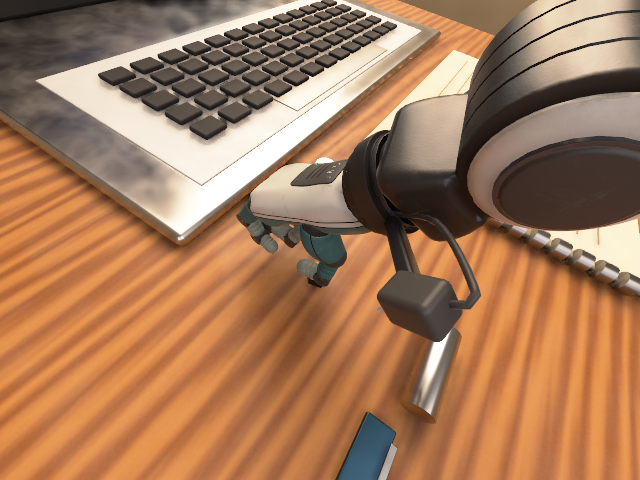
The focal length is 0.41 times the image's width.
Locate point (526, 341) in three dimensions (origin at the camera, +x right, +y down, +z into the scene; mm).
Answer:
(219, 108, 297)

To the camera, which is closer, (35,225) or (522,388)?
(522,388)

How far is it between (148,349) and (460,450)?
10.89 inches

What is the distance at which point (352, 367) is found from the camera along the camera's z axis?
0.845ft

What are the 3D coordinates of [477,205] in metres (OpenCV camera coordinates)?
(0.069, -0.015, 0.123)

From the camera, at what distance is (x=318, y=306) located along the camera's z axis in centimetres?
28.7

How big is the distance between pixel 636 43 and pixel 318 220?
5.81 inches

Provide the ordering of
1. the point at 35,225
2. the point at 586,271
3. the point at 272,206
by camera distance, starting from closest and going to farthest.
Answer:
the point at 272,206
the point at 35,225
the point at 586,271

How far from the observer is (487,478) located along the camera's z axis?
22.4 centimetres

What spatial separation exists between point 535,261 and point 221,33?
2.267 feet

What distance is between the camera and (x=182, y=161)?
1.144 feet

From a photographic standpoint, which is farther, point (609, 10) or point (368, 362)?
point (368, 362)

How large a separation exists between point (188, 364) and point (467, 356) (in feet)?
0.861

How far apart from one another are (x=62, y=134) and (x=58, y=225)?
5.31 inches

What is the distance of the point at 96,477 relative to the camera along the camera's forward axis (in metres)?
0.193

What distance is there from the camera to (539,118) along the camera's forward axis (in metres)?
0.084

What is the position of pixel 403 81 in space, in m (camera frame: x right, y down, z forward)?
(0.182, -0.346, 0.612)

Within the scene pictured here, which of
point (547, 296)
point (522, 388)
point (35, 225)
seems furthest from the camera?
point (547, 296)

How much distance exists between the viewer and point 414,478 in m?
0.217

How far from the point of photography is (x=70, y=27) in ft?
1.659

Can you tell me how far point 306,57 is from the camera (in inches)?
21.67

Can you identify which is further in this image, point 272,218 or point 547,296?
point 547,296

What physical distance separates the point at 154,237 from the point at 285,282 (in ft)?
0.498
